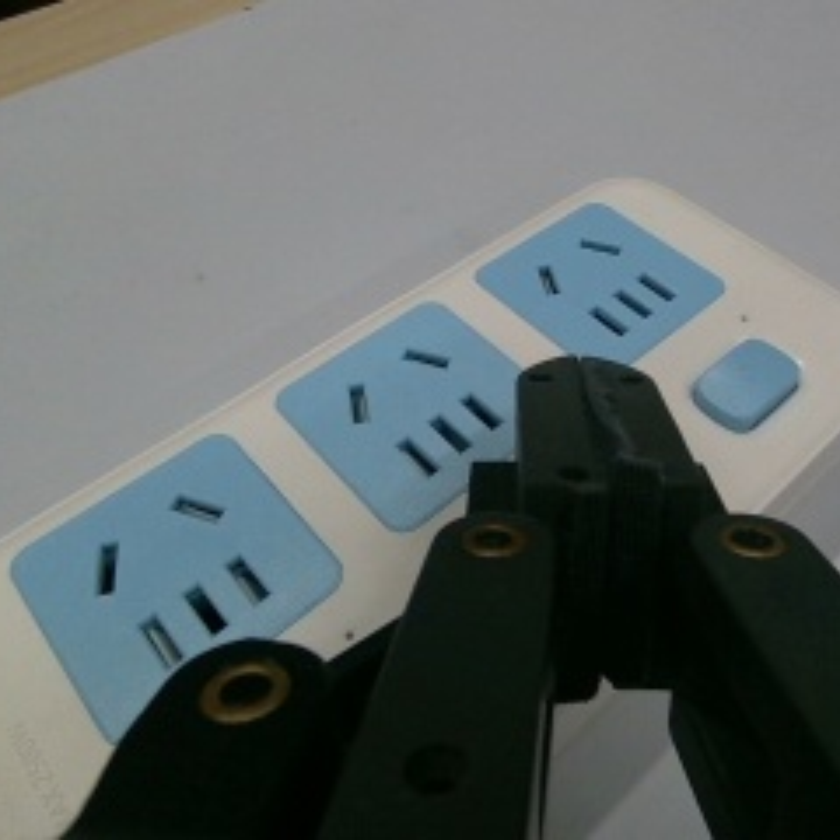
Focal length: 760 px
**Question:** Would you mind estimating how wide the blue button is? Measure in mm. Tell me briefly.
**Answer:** About 11 millimeters across.

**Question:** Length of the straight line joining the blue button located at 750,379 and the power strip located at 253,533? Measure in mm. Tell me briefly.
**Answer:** roughly 80 millimeters

